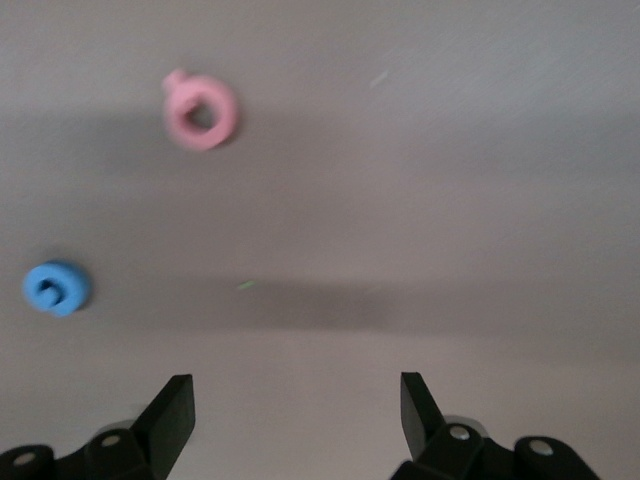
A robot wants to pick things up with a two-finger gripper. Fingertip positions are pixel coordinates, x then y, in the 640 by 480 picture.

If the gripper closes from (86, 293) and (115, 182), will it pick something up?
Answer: No

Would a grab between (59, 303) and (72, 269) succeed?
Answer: No

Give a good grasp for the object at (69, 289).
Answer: [[28, 248], [91, 321]]

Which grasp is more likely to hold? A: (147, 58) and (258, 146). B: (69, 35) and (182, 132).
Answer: A

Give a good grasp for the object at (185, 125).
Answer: [[201, 47], [207, 165]]

